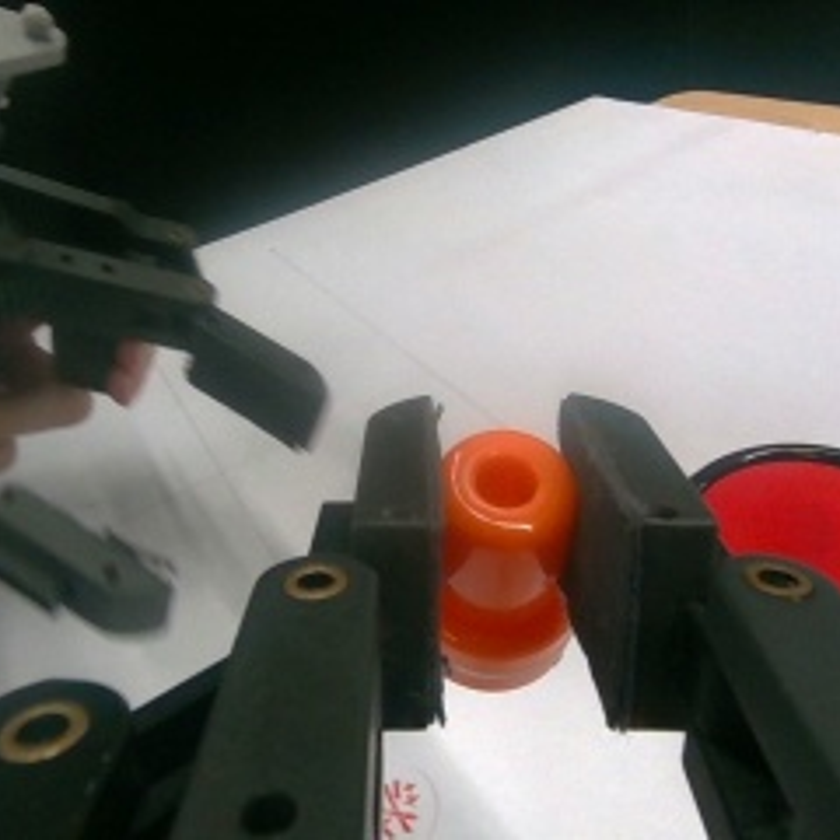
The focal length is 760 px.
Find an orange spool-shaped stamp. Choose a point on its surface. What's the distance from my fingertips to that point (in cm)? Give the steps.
Where the fingertips would meet: at (492, 463), depth ≈ 11.2 cm
Orange spool-shaped stamp: at (509, 477), depth ≈ 9.7 cm
Ahead = object depth − fingertip depth = 9.7 − 11.2 = -1.5 cm
Right of the fingertips ≈ 0.1 cm
Down from the fingertips ≈ 0.1 cm
Total distance = √(ahead² + right² + down²) = √((-1.5)² + 0.1² + 0.1²) = 1.5 cm
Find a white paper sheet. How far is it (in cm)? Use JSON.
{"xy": [782, 285], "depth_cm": 31.4}
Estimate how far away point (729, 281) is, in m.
0.32
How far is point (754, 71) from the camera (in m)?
0.97
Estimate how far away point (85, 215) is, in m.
0.20
